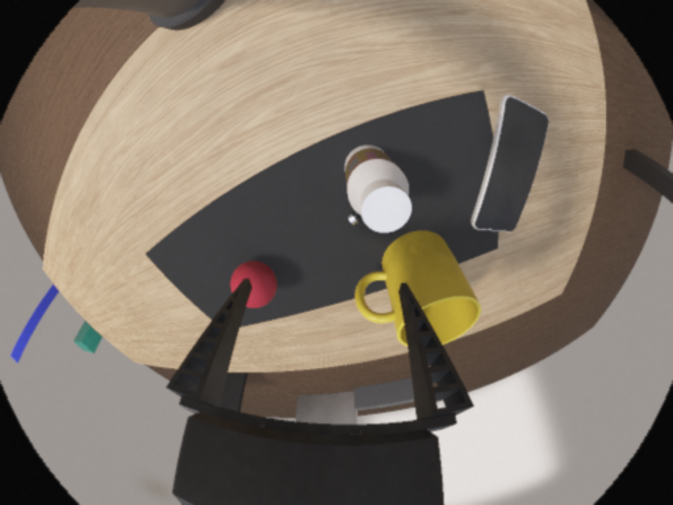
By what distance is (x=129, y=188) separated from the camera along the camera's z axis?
0.649 feet

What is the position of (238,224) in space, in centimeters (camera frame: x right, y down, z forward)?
(-11.1, -3.2, 23.7)

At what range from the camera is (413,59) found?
0.440 ft

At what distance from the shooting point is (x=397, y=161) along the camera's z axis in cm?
19.4

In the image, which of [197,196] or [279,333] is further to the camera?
[279,333]

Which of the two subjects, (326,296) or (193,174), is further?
(326,296)

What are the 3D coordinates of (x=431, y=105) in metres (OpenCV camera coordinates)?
(0.086, -0.132, 0.159)

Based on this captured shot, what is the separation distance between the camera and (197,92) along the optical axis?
0.477ft

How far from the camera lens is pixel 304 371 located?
1.992 metres

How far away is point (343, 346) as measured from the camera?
403mm

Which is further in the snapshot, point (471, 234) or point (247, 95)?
point (471, 234)

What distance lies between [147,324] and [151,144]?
0.471m

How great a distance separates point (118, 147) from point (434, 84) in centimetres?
36.0

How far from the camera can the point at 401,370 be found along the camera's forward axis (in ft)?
6.593

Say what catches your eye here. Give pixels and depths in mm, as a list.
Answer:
- ball (259, 282): 233 mm
- mug (427, 283): 183 mm
- bottle (377, 188): 119 mm
- phone (510, 165): 177 mm

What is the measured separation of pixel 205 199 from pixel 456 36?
0.307 m

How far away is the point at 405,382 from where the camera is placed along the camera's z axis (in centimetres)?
215.2

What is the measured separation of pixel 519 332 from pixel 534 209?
97.21 inches
